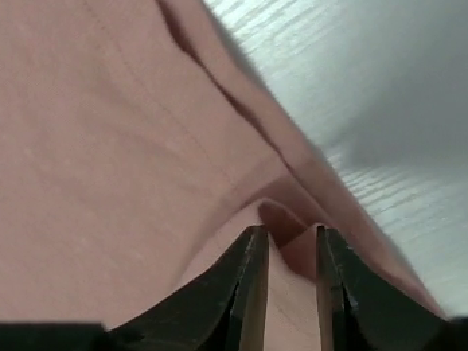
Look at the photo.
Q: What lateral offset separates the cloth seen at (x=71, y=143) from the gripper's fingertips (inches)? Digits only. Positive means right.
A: -3.0
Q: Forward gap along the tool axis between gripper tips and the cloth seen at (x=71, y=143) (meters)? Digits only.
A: 0.045
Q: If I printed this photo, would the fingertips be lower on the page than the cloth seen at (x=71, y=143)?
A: yes
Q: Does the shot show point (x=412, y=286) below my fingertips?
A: yes
